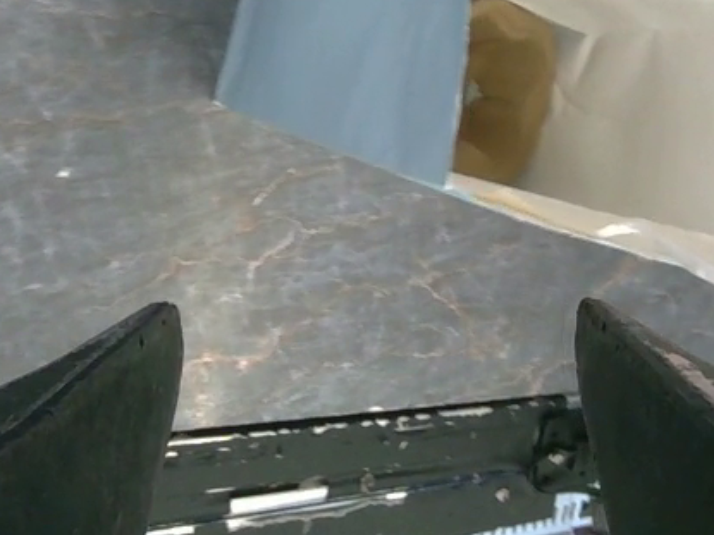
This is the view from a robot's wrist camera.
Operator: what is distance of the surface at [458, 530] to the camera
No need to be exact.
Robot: 601 mm or so.
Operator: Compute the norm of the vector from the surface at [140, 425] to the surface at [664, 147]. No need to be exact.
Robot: They're about 347 mm apart.
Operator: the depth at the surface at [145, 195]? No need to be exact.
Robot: That's 426 mm.
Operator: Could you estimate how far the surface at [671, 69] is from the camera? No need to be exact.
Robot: 390 mm from the camera.
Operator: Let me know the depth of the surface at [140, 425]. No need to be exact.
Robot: Estimated at 125 mm.
